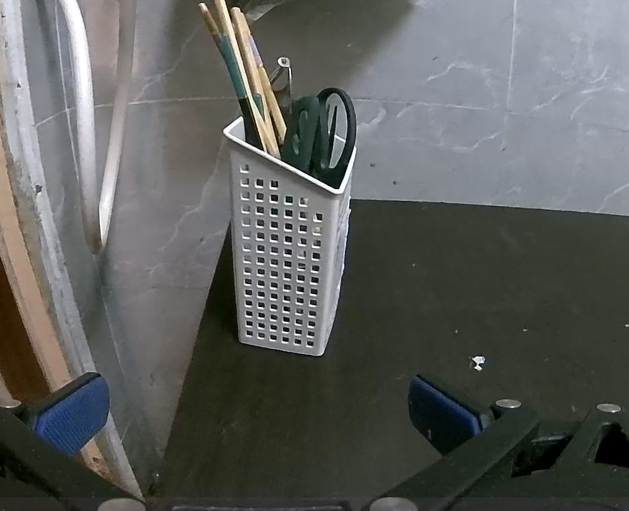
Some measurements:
Measured from the camera, the white perforated utensil holder at column 288, row 246 is 32 centimeters away.
Of pixel column 566, row 24 and the dark table at column 469, row 303, the shallower in depth is the dark table at column 469, row 303.
Seen from the camera, pixel column 603, row 310 lies at a depth of 43 centimeters.
Pixel column 180, row 206 lies at roughly 65 centimeters from the camera.
